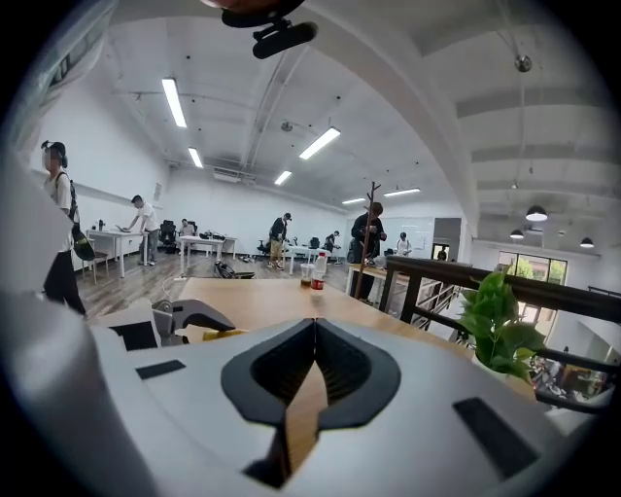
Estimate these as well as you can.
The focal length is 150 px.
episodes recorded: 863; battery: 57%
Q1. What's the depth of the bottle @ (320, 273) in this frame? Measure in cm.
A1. 73

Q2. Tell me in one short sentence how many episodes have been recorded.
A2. 863 episodes have been recorded.

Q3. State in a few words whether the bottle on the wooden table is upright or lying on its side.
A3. Upright.

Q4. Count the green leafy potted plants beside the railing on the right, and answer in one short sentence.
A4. There is one green leafy potted plant beside the railing.

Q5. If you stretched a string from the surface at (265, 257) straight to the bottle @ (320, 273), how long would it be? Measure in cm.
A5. 579

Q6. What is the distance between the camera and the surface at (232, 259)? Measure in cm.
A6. 486

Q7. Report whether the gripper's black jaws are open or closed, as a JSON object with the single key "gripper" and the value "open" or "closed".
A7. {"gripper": "closed"}

